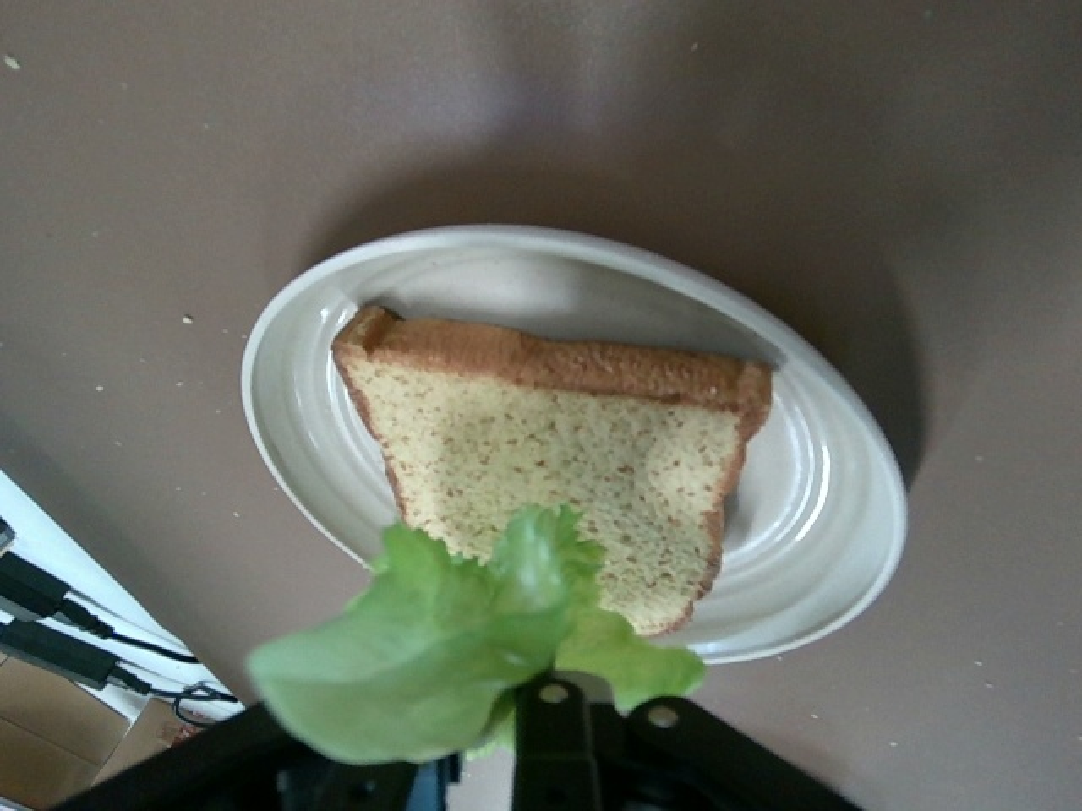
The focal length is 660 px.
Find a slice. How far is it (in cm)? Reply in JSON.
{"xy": [494, 421], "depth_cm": 17.7}
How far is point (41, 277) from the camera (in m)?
0.229
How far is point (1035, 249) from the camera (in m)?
0.132
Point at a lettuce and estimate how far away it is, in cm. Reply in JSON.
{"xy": [408, 676], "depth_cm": 11.9}
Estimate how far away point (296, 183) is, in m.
0.169
